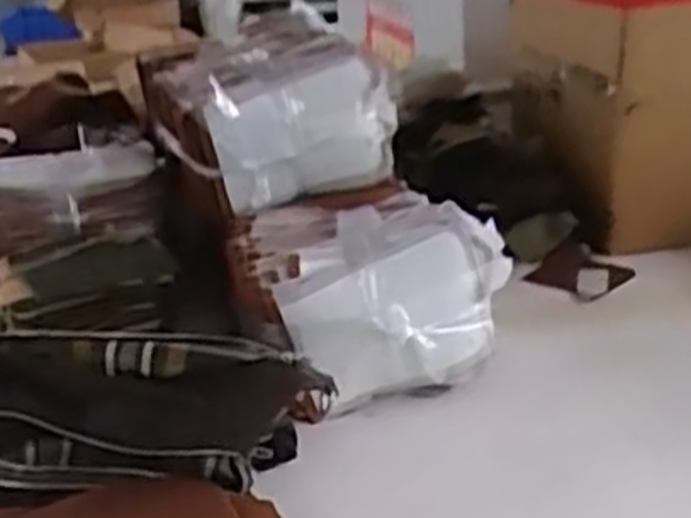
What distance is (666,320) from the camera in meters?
1.076

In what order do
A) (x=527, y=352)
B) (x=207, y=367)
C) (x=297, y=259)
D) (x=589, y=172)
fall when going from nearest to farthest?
(x=207, y=367) → (x=297, y=259) → (x=527, y=352) → (x=589, y=172)

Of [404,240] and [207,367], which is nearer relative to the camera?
[207,367]

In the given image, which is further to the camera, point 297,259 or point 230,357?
point 297,259

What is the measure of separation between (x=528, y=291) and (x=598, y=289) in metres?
0.074

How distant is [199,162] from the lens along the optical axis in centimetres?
103.7

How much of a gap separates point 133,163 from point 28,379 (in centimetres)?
37.3

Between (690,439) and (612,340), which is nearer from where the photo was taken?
(690,439)

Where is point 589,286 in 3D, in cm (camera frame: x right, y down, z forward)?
(25.3, 2.9, 111.4)

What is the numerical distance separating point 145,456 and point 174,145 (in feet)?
1.303

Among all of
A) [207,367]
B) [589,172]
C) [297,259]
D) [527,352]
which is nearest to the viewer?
[207,367]

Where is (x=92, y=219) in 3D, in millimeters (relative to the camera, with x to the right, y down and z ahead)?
(-249, -38, 1042)

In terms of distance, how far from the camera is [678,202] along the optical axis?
3.866 feet

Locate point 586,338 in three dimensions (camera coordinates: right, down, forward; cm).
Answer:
(23.2, 7.8, 103.2)

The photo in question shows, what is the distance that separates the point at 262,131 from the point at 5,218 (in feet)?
0.865

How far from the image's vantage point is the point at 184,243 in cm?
104.9

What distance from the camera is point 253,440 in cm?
78.2

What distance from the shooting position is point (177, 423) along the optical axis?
2.479 feet

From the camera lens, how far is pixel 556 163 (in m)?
1.144

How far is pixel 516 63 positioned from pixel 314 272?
1.843 ft

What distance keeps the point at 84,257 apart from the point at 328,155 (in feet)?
0.848

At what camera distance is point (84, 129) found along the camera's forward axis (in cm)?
108.8

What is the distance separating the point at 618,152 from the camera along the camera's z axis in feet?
3.727
